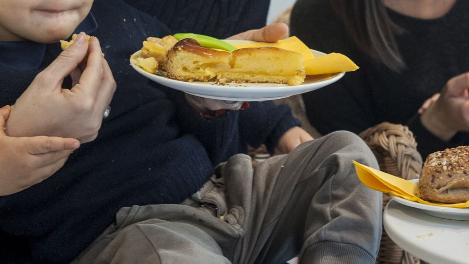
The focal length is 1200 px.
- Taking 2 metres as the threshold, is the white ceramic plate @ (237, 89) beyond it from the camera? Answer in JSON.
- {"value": false}
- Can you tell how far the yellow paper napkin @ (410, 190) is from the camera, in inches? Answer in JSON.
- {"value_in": 42.9}
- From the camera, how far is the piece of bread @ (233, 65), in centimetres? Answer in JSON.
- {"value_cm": 118.8}
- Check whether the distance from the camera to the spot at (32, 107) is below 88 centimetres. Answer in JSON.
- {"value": false}
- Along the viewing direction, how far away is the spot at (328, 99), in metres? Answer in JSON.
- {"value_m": 1.658}
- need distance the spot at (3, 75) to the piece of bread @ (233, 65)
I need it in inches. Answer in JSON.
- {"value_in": 9.6}
